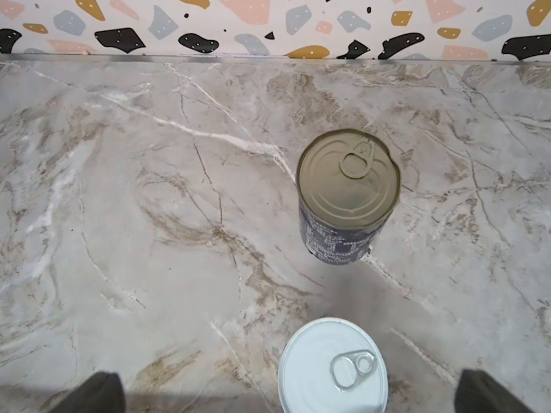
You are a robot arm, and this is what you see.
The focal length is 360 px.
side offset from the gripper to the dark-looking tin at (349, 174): 3.9 centimetres to the right
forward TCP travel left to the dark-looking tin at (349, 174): 16.6 centimetres
